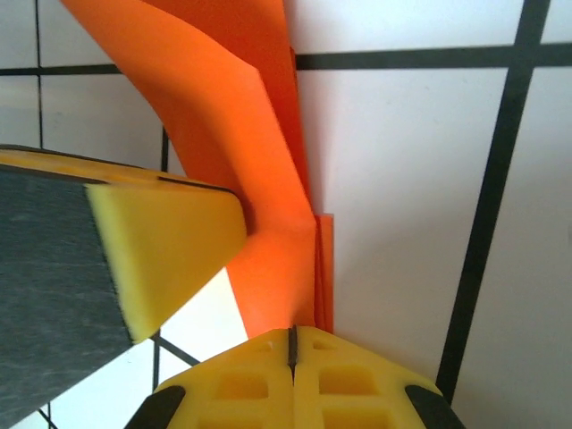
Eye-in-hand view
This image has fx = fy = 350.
What's the range from the camera to point [489, 345]? Roughly 0.071 m
What's the range from the camera to point [461, 281]? Roughly 0.073 m
What's the range from the camera to point [198, 374]? Roughly 0.068 m
